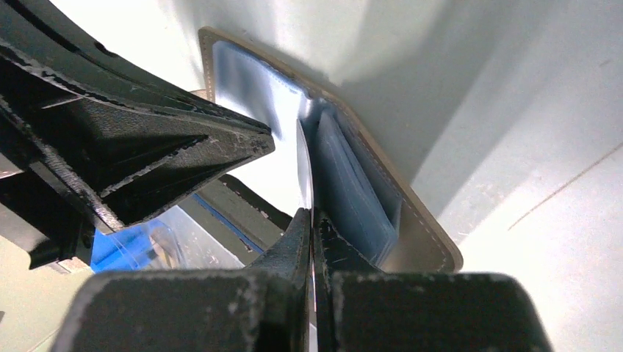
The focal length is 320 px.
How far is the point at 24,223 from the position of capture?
10.9 cm

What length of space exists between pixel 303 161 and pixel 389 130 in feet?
0.15

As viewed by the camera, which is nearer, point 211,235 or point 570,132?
point 570,132

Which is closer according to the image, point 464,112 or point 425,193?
point 464,112

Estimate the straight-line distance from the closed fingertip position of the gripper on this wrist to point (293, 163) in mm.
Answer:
37

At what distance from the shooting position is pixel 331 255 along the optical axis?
88 mm

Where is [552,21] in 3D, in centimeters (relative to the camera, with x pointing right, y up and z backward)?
(5.8, 3.8, -7.6)

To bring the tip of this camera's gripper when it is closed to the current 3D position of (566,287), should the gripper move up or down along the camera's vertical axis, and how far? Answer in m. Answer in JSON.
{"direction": "down", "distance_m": 0.023}

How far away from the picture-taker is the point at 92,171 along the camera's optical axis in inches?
4.88

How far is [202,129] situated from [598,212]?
5.71 inches

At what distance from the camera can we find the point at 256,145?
157 mm

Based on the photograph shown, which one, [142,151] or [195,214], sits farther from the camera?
[195,214]

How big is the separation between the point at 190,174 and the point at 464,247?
0.13 meters

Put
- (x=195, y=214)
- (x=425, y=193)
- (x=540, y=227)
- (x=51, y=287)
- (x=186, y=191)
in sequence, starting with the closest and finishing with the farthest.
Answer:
(x=540, y=227) → (x=425, y=193) → (x=186, y=191) → (x=195, y=214) → (x=51, y=287)

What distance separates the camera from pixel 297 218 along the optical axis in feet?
0.42

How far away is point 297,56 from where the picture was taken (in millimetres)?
133

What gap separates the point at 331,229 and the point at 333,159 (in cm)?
3.4

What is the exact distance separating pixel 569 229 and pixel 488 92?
5.3 centimetres

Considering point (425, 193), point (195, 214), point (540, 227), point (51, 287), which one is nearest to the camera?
point (540, 227)

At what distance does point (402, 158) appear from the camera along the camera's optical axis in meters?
0.13

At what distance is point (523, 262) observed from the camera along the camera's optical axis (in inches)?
4.72

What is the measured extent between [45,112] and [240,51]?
79mm

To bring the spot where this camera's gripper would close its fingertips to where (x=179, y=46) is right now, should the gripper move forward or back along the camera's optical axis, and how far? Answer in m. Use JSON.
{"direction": "forward", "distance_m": 0.036}

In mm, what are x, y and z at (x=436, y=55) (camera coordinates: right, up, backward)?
(38, 38, -98)

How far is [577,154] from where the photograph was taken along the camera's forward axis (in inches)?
3.48

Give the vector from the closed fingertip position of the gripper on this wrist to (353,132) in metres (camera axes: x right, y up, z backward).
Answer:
(0.017, 0.036, 0.017)

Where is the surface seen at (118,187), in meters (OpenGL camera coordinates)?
(-0.081, -0.004, -0.130)
